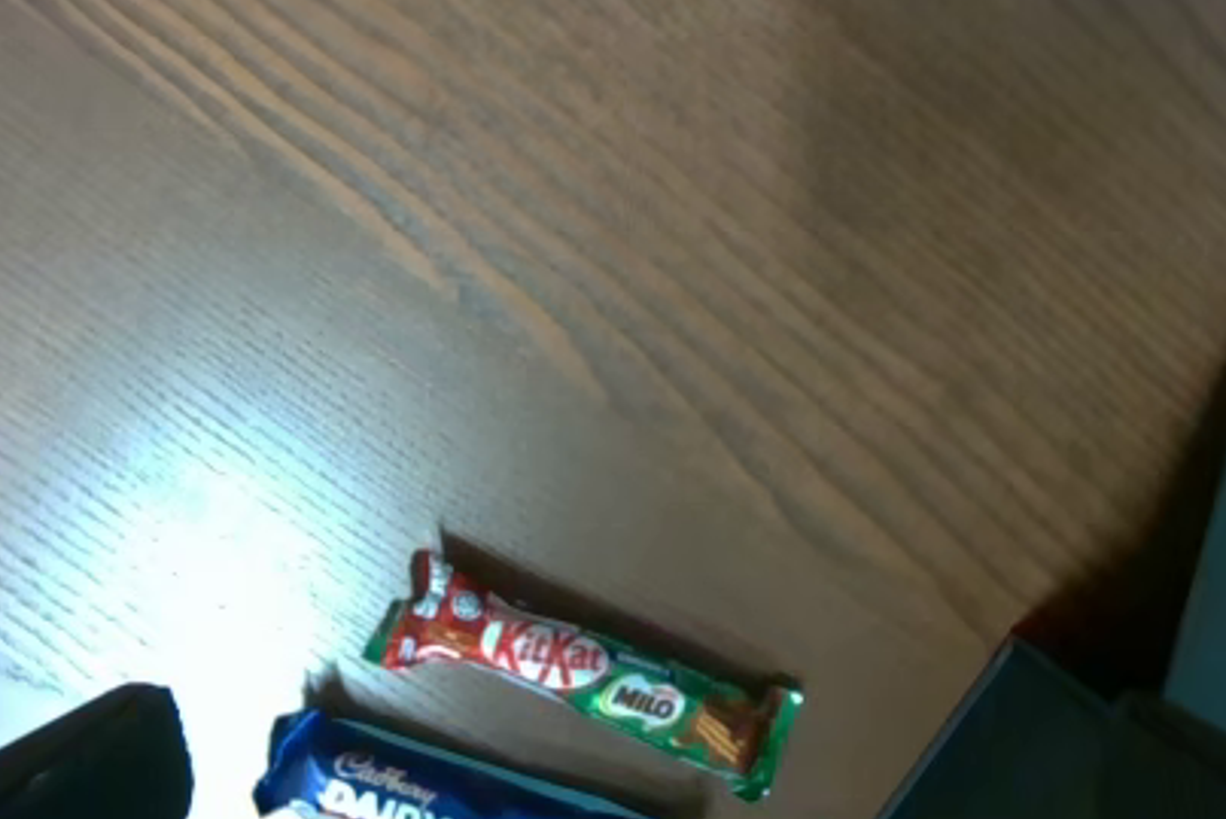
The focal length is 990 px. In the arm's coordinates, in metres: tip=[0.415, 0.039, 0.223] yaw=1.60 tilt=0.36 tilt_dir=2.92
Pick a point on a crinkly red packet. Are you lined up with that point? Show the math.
Crinkly red packet: at (689, 710)
Spot straight below the gripper: (561, 418)
Offset right in the image ≈ 0.040 m
Offset up in the image ≈ -0.090 m
Image right, in the arm's axes = (cos(yaw), sin(yaw)) = (cos(1.60), sin(1.60)) = (-0.029, 1.000)
Image up, in the arm's axes = (-sin(yaw), cos(yaw)) = (-1.000, -0.029)
Move = offset right · image right + offset up · image up = 0.040 · (-0.029, 1.000) + (-0.090) · (-1.000, -0.029) = (0.089, 0.043) m
Target = tip + move = (0.415, 0.039) + (0.089, 0.043) = (0.504, 0.082) m
Length of the move = √(0.089² + 0.043²) = 0.099 m
Lined up (within 0.02 m)? 0.099 ≥ 0.02, so no
